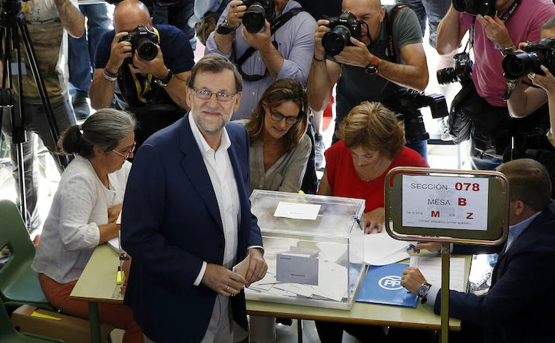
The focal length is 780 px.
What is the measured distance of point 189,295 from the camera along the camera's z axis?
2.64 meters

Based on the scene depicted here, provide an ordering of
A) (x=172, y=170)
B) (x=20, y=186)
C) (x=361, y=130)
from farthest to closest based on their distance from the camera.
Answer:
(x=20, y=186) → (x=361, y=130) → (x=172, y=170)

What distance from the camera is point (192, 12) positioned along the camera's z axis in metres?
4.83

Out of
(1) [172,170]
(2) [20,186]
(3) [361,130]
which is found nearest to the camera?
(1) [172,170]

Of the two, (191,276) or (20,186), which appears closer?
(191,276)

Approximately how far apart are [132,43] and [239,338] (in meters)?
1.58

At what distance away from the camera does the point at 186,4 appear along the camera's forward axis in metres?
4.79

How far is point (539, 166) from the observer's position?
9.09 feet

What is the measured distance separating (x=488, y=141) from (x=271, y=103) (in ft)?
4.06

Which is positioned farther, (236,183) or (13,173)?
(13,173)

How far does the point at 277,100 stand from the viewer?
3.53m

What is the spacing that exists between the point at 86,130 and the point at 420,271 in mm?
1530

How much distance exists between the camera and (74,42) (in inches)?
199

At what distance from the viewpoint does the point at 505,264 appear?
2818mm

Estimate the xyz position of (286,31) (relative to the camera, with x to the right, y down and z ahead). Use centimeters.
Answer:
(5, -72, 398)

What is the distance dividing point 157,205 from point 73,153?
3.53ft

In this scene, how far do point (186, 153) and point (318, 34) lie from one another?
4.78 ft

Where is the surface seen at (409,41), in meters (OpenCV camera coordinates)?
(0.67, -0.66, 3.93)

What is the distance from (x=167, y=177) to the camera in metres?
2.54

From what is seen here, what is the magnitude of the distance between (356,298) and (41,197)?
294 centimetres

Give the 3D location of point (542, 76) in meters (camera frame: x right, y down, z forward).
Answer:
(1.15, -0.41, 3.39)

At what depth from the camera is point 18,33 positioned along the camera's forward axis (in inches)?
166

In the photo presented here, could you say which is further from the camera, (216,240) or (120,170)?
(120,170)
